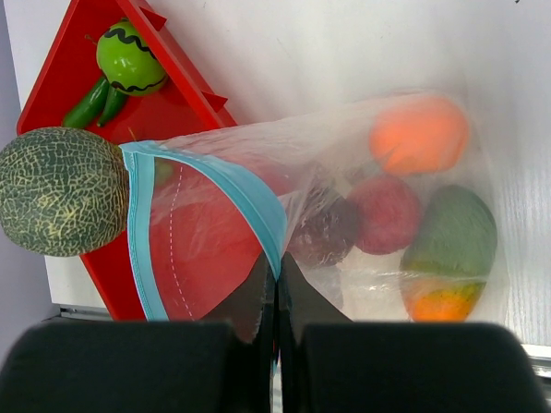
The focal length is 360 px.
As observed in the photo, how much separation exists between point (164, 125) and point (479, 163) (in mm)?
379

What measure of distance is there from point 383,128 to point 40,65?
2.038 ft

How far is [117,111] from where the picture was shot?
524 mm

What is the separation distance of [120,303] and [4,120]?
0.482 metres

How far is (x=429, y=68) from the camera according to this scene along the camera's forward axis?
1.044 ft

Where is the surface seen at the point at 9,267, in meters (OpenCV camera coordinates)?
(-0.502, 0.115, 0.680)

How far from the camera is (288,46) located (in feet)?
1.269

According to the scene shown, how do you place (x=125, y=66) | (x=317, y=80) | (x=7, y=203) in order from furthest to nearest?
(x=125, y=66), (x=317, y=80), (x=7, y=203)

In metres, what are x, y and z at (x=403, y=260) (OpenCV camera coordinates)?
(0.115, 0.048, 0.320)

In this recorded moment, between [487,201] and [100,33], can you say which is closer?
[487,201]

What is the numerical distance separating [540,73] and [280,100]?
235mm

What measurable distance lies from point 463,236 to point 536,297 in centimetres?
7.5

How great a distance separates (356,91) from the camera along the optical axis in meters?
0.354

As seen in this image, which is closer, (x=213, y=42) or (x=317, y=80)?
(x=317, y=80)

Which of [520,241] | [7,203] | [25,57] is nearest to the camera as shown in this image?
[7,203]

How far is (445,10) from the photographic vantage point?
308 millimetres

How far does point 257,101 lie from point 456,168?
223 millimetres

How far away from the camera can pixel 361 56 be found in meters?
0.348

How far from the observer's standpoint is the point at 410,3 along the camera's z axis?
321 millimetres

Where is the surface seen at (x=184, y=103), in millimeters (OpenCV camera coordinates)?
(-117, -133, 467)

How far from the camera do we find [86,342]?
0.033 metres

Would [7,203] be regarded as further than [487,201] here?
No

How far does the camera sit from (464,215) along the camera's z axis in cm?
30.6
